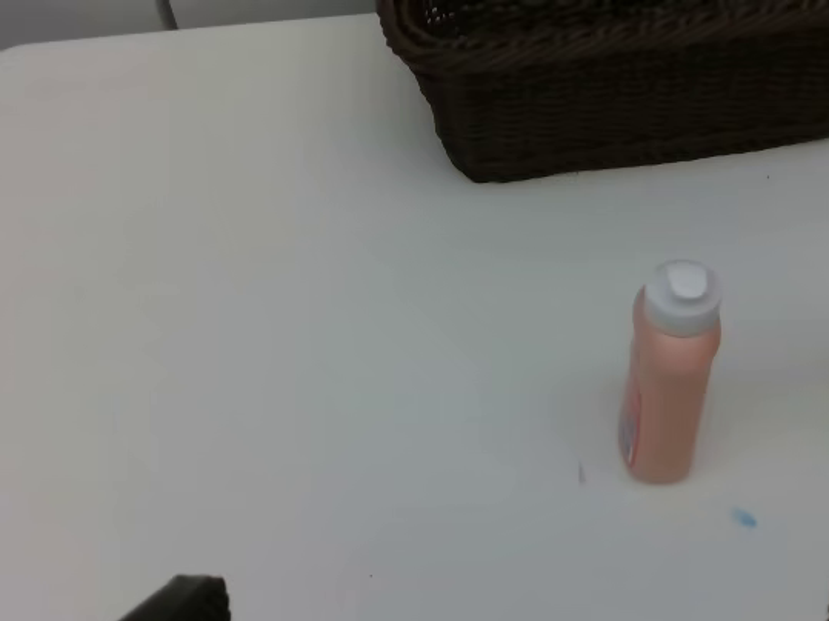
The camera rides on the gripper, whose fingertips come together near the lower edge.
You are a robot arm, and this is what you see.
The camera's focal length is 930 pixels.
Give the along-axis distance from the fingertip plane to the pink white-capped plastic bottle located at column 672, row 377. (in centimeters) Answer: 22.7 cm
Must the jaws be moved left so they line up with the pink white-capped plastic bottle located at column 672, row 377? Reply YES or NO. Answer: NO
